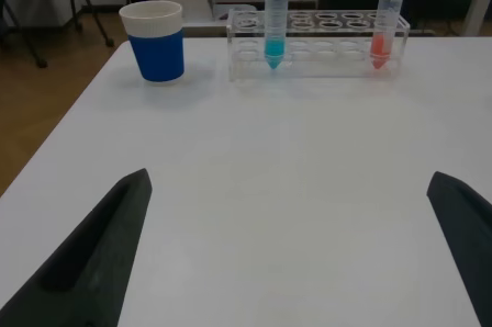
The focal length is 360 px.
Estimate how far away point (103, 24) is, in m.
2.895
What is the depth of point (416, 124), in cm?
41.6
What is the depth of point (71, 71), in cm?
220.1
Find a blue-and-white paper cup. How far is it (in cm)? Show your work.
Pixel: (161, 56)
Edge pixels: (131, 43), (181, 41)
Span in pixels = sqrt((181 - 131)**2 + (43 - 41)**2) = 50 px
True span ~ 6.2 cm
Depth = focal length * true span / span in pixels = 360 * 6.2 / 50 = 44.6 cm
